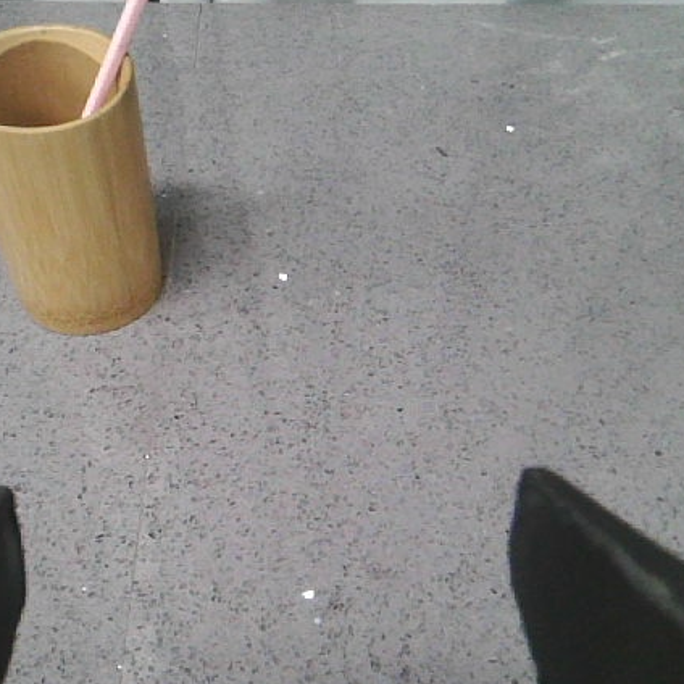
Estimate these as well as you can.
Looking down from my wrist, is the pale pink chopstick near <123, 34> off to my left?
yes

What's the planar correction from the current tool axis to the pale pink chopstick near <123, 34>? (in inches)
You'd move 2.5 in left and 2.6 in up.

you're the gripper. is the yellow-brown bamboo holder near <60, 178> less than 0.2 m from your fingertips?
no

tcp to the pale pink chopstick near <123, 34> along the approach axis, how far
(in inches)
10.2 in from the fingertips.

